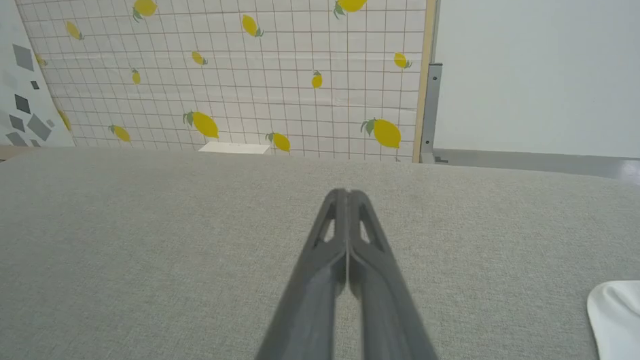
- Looking at this photo, what's the depth of the spot at [183, 210]?
A: 26.3 cm
B: 61.0 cm
C: 40.0 cm
D: 92.8 cm
- C: 40.0 cm
- For the spot at [210, 266] and the spot at [626, 3], which is farther from the camera?
A: the spot at [210, 266]
B: the spot at [626, 3]
- B: the spot at [626, 3]
- If you measured straight from the spot at [210, 266] to the spot at [85, 222] with a ruler, what would you get?
A: 38.9 cm
B: 18.2 cm
- B: 18.2 cm
- Is the spot at [85, 222] out past 20 cm from the camera?
A: Yes
B: No
- A: Yes
- What's the depth to the spot at [19, 124]?
A: 282.3 cm
B: 131.7 cm
C: 605.1 cm
D: 61.4 cm
- B: 131.7 cm
- Report the depth value at the spot at [577, 34].
A: 87.8 cm
B: 40.9 cm
- A: 87.8 cm
